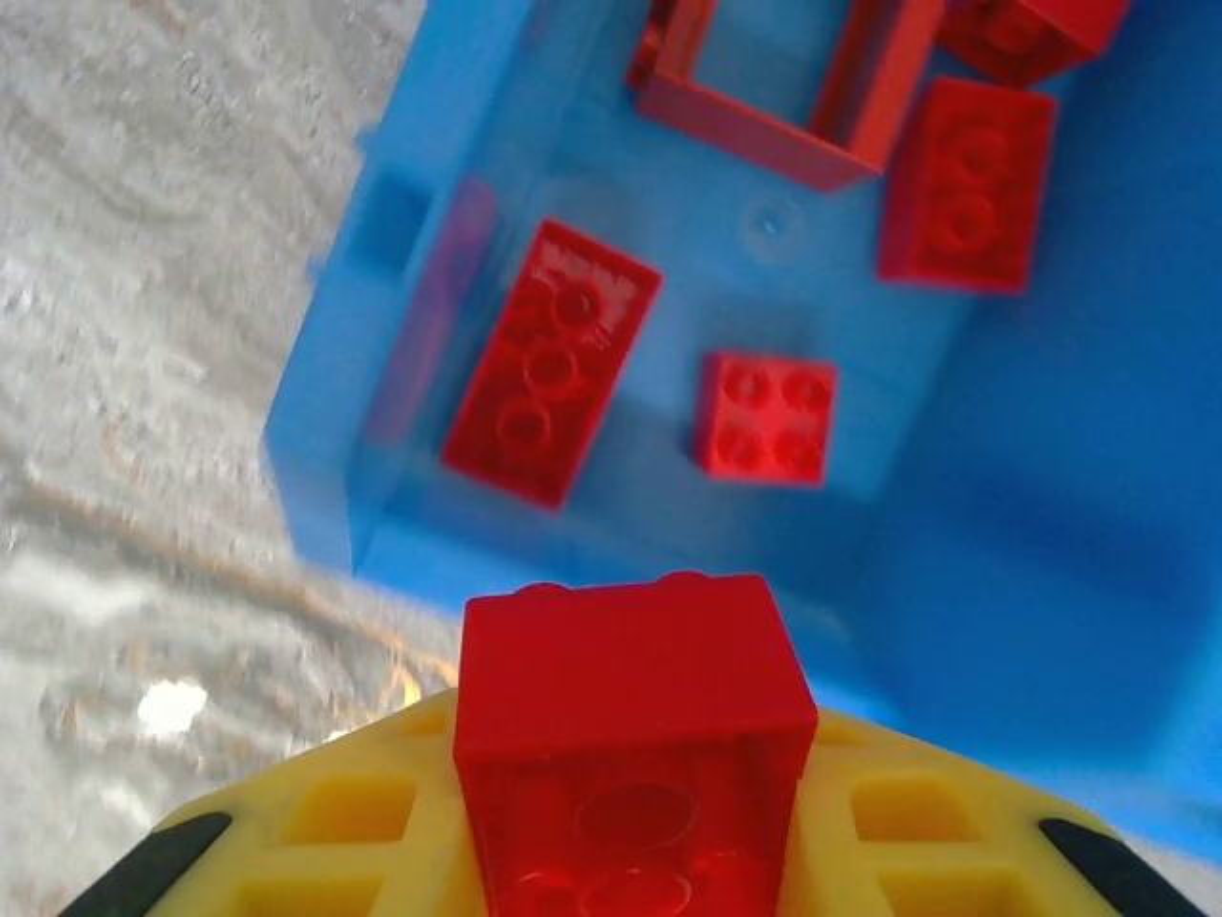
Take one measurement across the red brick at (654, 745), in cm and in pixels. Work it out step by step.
Real span ≈ 3.1 cm
Edges: (455, 745), (810, 745)
Span in the image = 810 - 455 = 355 px
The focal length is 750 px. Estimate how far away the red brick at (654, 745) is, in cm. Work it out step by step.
Distance from the camera = focal length * real span / span in the image = 750 * 3.1 / 355 = 6.5 cm
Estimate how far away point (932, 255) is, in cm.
19.3
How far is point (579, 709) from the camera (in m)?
0.07
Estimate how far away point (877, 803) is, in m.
0.07
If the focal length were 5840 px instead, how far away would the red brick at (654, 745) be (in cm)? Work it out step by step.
Distance from the camera = focal length * real span / span in the image = 5840 * 3.1 / 355 = 51.0 cm
